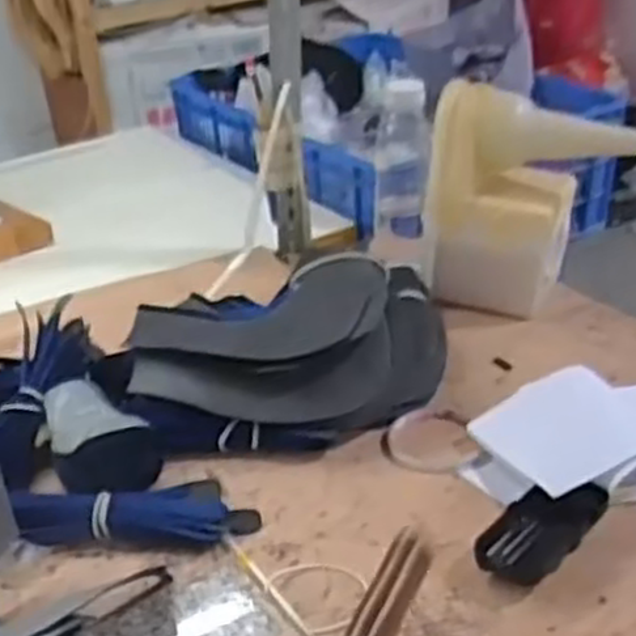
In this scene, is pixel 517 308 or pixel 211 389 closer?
pixel 211 389

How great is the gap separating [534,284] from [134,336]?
1.308 ft

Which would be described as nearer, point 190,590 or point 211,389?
point 190,590

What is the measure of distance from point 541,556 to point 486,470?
10.6 cm

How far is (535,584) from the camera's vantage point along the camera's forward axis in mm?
636

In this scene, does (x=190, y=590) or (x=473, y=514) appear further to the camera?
(x=473, y=514)

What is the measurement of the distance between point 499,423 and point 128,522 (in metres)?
0.307

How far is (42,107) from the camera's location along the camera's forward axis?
97.72 inches

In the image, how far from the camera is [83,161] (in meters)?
1.377

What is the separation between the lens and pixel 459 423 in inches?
31.55

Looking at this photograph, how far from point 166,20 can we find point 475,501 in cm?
187.1

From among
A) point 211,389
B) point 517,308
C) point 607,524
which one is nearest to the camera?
point 607,524

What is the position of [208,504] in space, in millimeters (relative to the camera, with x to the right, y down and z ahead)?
(-82, 140, 690)

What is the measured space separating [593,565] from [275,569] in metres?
0.223

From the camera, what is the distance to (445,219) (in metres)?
0.928

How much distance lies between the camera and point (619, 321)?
36.61 inches

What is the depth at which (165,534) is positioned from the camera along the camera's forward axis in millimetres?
676

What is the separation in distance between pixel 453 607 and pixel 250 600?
137 mm

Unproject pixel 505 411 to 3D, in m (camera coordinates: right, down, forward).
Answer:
(0.152, 0.078, 0.771)

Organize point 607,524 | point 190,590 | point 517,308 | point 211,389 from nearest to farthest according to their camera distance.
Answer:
1. point 190,590
2. point 607,524
3. point 211,389
4. point 517,308

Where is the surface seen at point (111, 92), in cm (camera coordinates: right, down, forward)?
(-48.9, -52.2, 228.8)

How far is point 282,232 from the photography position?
1047 millimetres

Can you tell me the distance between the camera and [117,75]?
2.289 metres
